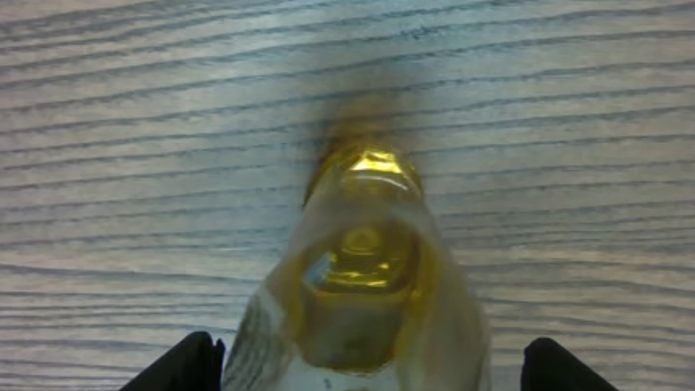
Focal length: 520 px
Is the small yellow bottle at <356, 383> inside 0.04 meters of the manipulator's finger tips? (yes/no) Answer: yes
